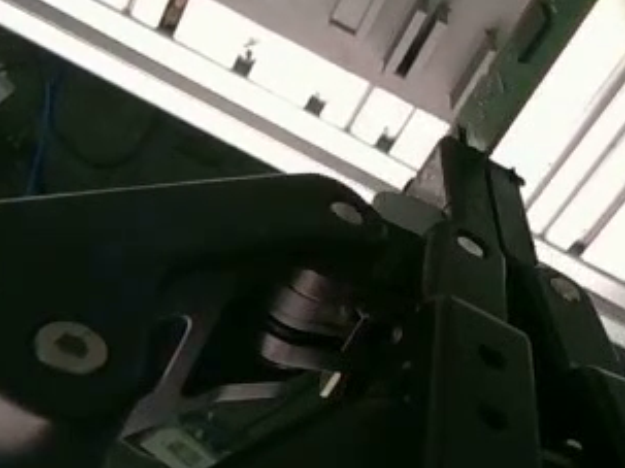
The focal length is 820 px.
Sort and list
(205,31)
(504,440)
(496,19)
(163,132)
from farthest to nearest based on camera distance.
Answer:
(163,132) → (205,31) → (496,19) → (504,440)

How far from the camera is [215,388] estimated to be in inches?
4.23

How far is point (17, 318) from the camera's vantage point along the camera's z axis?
0.077 m

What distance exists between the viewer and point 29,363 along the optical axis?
73mm

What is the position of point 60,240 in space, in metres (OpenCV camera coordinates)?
(-0.026, 0.001, 0.088)

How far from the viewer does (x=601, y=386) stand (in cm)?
9.8

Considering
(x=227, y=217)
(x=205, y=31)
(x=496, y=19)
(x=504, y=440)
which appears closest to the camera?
(x=504, y=440)

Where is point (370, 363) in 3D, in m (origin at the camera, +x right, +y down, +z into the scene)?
(0.008, 0.018, 0.115)

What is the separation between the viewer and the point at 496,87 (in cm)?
16.8

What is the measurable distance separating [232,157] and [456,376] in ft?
4.246

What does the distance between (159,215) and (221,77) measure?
32.3 cm

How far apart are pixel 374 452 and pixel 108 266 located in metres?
0.033

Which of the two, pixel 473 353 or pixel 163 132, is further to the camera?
pixel 163 132

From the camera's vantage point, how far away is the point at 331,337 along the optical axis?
0.116 m

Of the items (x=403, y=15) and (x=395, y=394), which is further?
(x=403, y=15)

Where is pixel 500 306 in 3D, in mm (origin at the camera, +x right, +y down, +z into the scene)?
(27, 10, 115)

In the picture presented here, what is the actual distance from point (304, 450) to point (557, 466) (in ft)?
0.108

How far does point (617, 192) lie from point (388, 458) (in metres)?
0.364

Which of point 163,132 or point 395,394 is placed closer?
point 395,394

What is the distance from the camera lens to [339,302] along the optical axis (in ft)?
0.376

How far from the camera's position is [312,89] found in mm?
408

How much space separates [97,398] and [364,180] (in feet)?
1.193

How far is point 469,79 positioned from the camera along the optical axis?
1.191 ft
